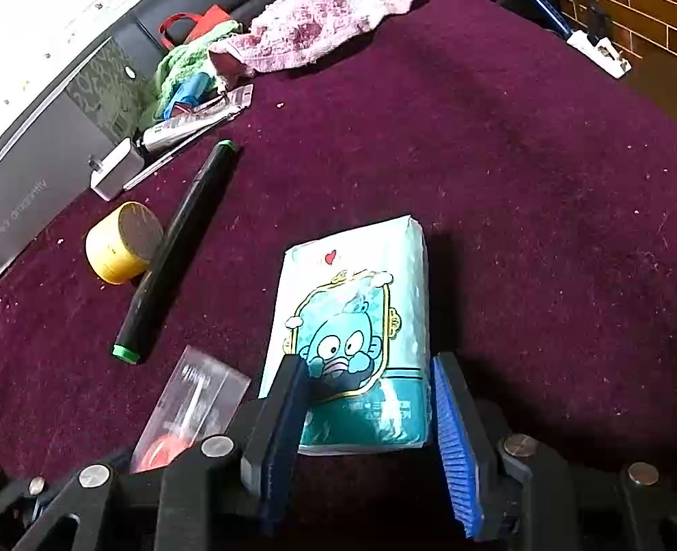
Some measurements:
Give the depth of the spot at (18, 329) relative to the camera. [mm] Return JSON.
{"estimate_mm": 303}
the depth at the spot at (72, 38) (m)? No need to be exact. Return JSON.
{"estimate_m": 1.18}
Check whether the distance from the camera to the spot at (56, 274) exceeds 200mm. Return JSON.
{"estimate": true}
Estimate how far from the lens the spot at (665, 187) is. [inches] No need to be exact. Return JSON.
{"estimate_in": 4}
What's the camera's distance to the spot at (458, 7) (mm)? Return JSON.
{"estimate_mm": 236}
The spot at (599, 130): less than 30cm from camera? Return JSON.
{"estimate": true}
